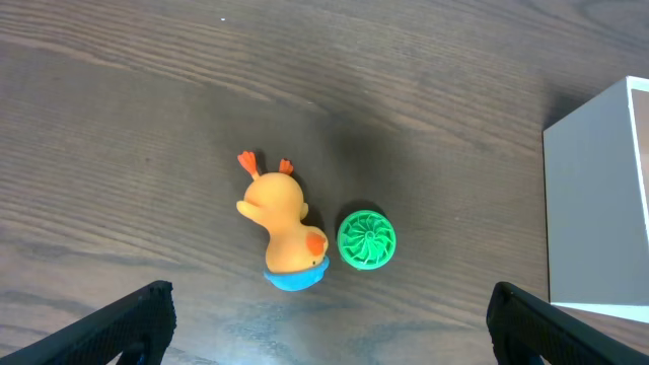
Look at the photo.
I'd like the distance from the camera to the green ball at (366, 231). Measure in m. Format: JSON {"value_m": 0.286}
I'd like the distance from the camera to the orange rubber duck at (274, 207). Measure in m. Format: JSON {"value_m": 0.270}
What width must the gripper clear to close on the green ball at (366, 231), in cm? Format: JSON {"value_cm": 5.1}
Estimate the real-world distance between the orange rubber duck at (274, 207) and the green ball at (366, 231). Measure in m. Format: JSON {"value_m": 0.082}
